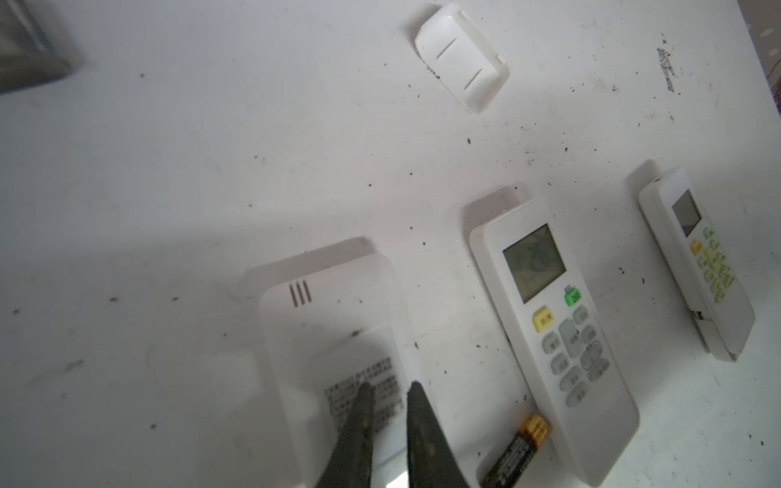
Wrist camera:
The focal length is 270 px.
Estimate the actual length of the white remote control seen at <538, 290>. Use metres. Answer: About 0.130 metres
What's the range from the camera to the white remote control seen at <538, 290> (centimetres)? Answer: About 13.8 centimetres
